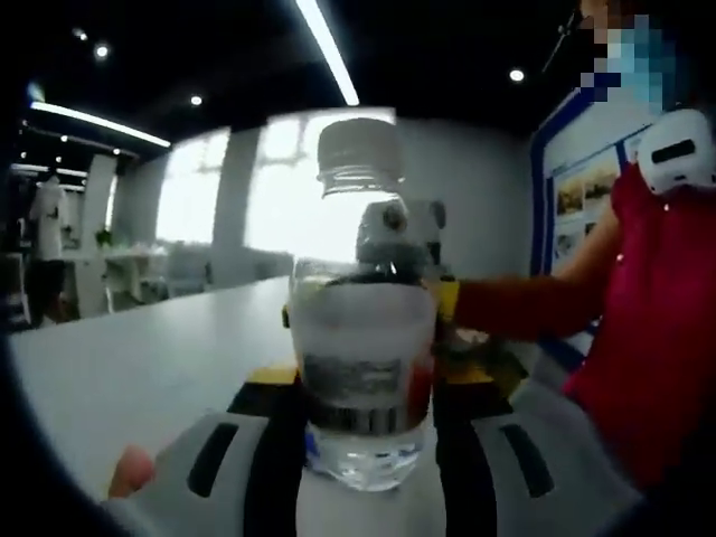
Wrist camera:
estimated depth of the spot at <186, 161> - 287.7 centimeters.
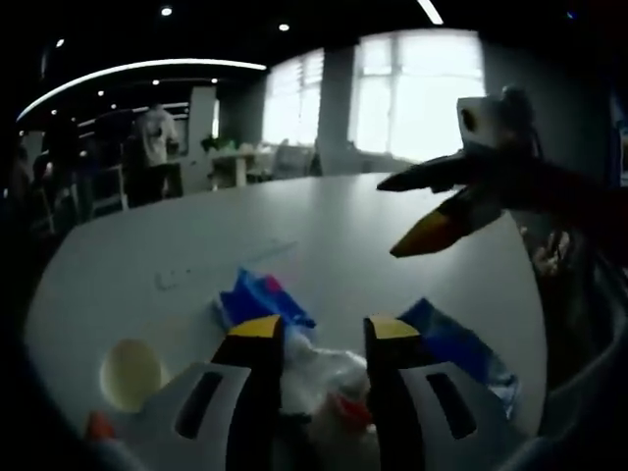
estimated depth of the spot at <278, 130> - 375.9 centimeters.
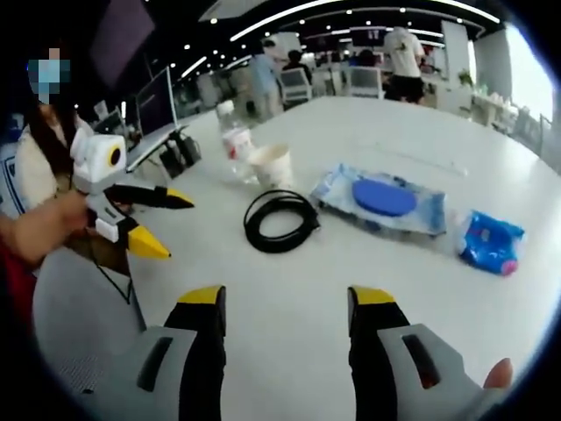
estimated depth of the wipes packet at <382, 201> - 24.7 centimeters.
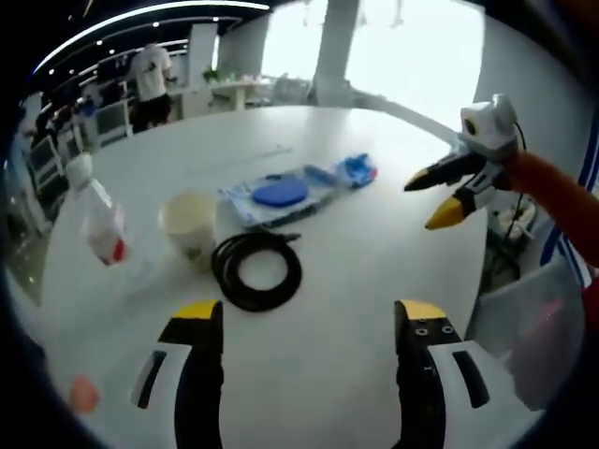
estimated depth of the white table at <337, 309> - 21.4 centimeters.
